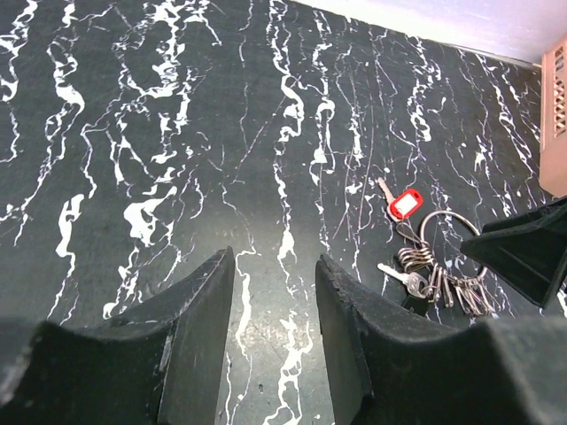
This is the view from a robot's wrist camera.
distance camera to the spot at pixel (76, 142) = 11.7 inches
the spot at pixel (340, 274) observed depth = 4.4 inches
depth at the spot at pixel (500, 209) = 16.1 inches
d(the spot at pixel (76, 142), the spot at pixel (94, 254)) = 4.1 inches
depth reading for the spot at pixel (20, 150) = 11.0 inches
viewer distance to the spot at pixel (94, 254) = 10.3 inches
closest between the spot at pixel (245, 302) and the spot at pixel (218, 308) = the spot at pixel (218, 308)
